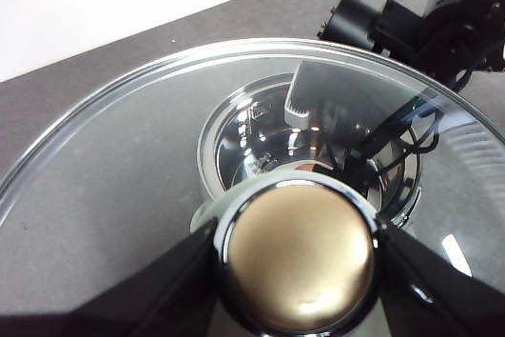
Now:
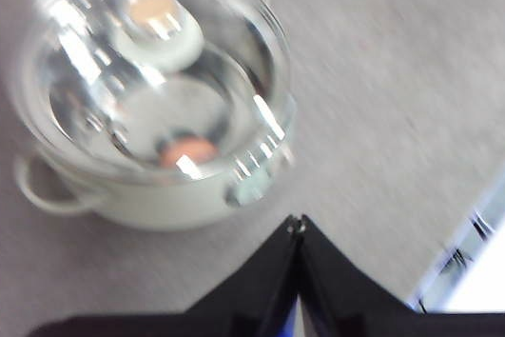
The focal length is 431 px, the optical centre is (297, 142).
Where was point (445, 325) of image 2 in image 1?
on the gripper
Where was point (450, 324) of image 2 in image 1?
on the gripper
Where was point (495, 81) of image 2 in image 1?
out of view
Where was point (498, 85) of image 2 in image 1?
out of view
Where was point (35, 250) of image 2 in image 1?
hidden
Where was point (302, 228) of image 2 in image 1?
on the gripper
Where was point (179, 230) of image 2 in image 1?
hidden
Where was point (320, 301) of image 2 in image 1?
on the gripper
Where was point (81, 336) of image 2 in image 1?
on the gripper
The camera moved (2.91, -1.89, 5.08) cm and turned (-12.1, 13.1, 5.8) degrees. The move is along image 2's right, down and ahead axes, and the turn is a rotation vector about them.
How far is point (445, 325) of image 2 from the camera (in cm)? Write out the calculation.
Same point in image 1: it moves with the camera, so can't triangulate
Depth ≈ 5.5 cm
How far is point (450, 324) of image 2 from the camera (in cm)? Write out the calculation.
Same point in image 1: it moves with the camera, so can't triangulate
Depth ≈ 5.5 cm
